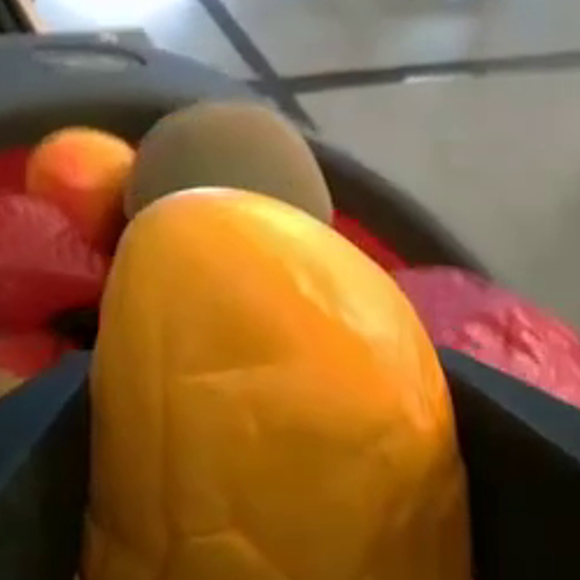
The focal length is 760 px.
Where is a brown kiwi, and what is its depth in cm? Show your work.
Position in the image: (222, 145)
Endpoints: (136, 159), (316, 161)
Span in pixels = √((316 − 136)² + (161 − 159)²) = 180 px
Real span ≈ 4.4 cm
Distance = focal length × real span / span in pixels = 760 × 4.4 / 180 = 18.6 cm
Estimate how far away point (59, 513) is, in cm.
8.4
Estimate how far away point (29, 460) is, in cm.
7.4
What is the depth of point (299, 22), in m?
2.280
